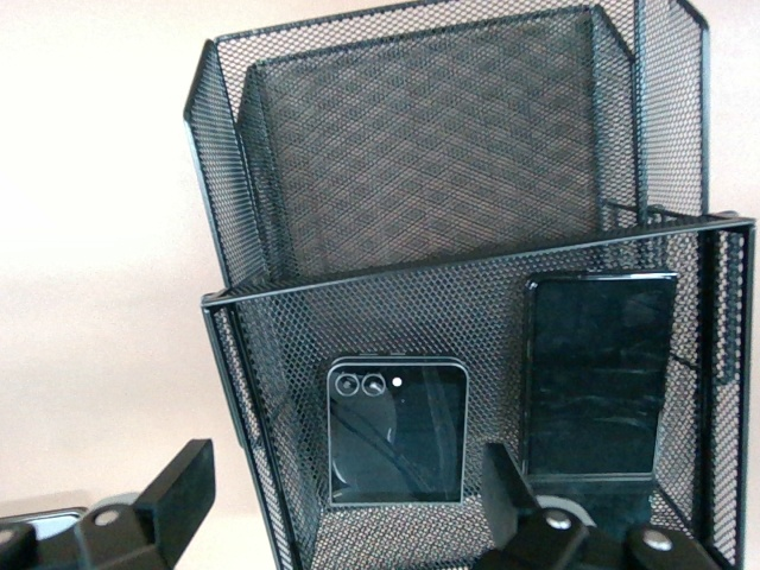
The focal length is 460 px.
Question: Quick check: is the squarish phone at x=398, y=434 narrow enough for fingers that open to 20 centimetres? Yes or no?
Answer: yes

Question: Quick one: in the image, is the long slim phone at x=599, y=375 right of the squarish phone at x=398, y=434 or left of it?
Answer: right

